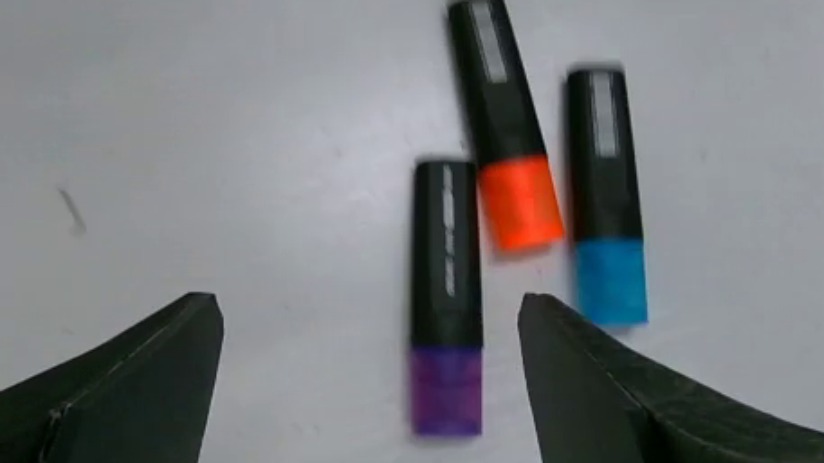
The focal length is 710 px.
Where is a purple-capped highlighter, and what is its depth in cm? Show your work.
Position in the image: (448, 251)
Endpoints: (444, 435), (449, 161)
Apparent size = √((449 − 444)² + (435 − 161)²) = 274 px
Physical size ≈ 10.3 cm
Distance = focal length × physical size / apparent size = 710 × 10.3 / 274 = 26.7 cm
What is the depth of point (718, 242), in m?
0.290
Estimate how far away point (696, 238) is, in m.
0.289
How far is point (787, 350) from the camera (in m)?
0.285
